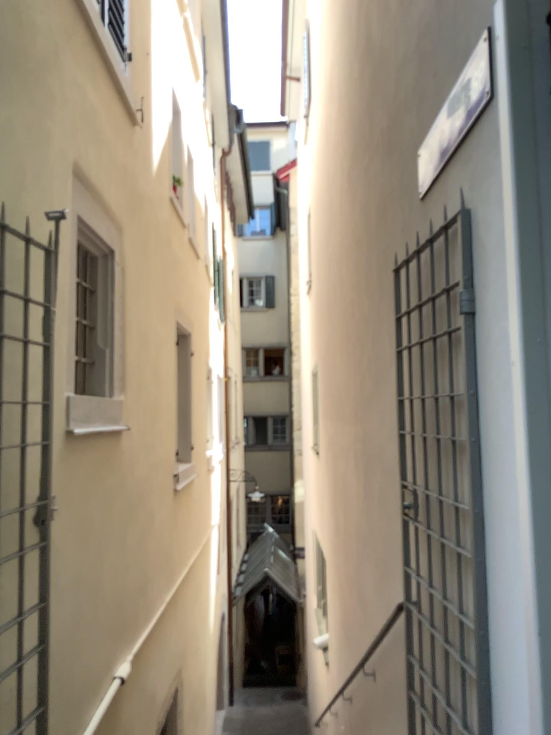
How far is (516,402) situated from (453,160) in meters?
0.98

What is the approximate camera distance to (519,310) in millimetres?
1565

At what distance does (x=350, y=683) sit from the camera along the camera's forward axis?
4.40 meters

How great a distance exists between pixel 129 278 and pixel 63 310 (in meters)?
1.67

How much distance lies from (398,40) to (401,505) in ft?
7.46

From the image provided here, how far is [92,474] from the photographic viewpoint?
10.9 ft

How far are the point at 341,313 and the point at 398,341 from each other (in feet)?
6.71

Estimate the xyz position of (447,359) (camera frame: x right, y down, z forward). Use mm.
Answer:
(613, -23, 2172)

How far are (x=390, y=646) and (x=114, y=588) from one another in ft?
5.64

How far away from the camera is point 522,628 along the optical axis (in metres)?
1.57

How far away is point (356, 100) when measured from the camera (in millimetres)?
4285

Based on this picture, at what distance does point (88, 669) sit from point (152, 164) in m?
3.64

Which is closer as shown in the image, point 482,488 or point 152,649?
point 482,488

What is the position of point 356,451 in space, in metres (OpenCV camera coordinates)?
(0.58, 0.63, 4.47)

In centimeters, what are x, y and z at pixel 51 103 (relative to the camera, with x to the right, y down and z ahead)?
(-99, -115, 266)

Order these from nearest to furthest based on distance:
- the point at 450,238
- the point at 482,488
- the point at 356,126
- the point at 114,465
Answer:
the point at 482,488 < the point at 450,238 < the point at 114,465 < the point at 356,126

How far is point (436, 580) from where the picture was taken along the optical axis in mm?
2299

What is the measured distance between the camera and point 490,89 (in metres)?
1.71

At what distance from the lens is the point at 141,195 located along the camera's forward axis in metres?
4.53

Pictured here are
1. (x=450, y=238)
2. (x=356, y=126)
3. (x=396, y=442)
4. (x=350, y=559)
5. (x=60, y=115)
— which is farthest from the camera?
(x=350, y=559)

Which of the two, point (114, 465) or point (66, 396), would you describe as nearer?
point (66, 396)

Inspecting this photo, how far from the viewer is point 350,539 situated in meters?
4.64

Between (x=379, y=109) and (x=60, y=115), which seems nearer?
(x=60, y=115)
